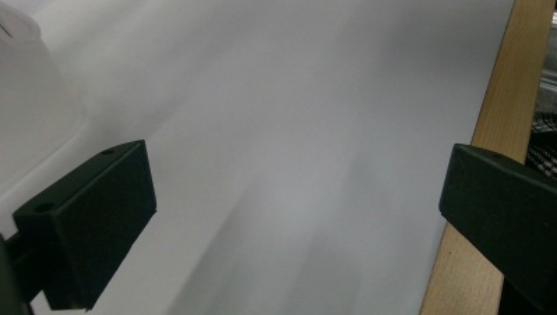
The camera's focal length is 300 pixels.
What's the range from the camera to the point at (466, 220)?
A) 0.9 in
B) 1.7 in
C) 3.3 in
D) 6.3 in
C)
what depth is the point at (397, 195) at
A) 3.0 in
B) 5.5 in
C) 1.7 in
B)
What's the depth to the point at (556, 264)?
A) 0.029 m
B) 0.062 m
B)
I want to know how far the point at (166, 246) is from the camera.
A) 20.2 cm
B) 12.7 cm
B)
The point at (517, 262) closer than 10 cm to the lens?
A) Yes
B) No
A)
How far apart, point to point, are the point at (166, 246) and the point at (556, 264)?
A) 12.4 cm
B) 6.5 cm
A)
